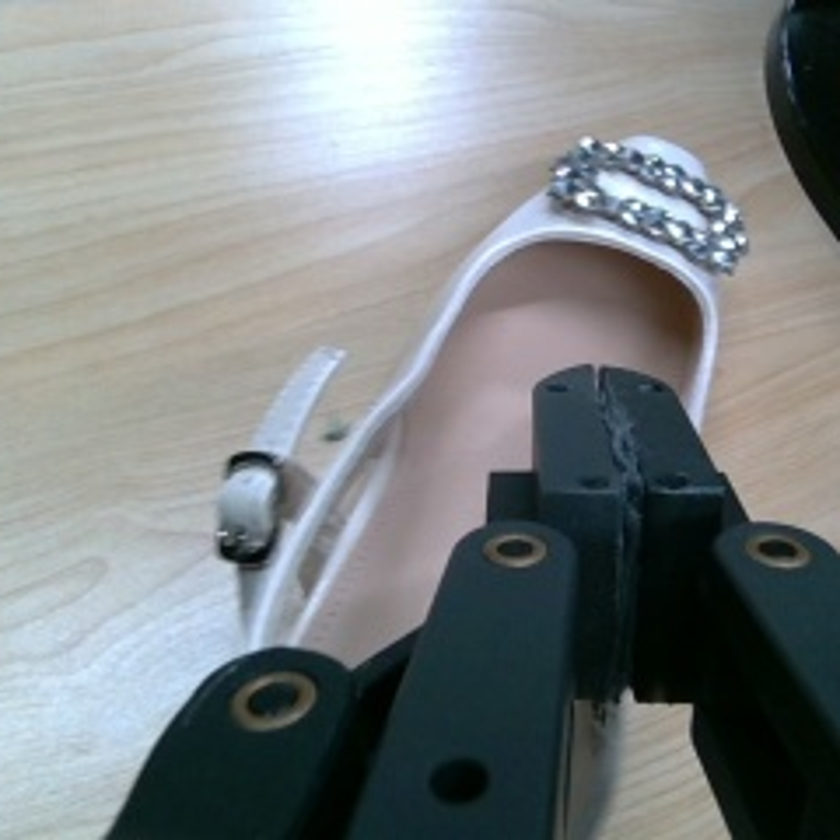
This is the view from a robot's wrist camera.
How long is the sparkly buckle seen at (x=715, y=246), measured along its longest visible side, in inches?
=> About 2.3 inches.
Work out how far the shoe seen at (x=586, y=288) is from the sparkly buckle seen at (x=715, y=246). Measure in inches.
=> About 1.5 inches.
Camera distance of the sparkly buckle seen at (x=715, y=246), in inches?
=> About 8.2 inches.
